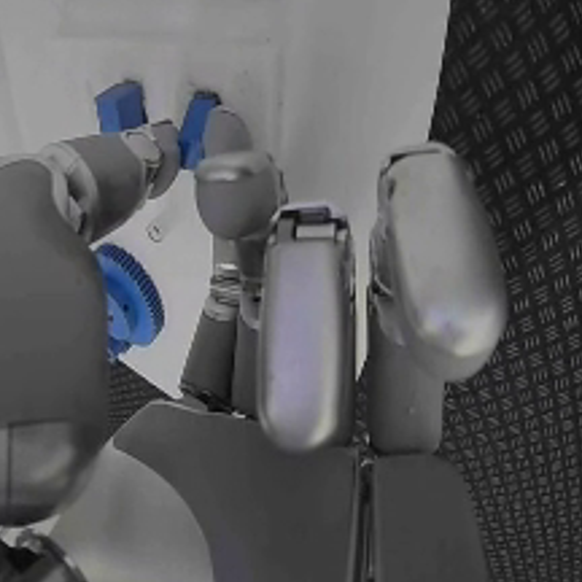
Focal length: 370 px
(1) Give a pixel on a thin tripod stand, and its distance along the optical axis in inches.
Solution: not visible
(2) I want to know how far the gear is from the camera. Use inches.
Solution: 7.6 in
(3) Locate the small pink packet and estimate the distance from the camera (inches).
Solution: not in frame
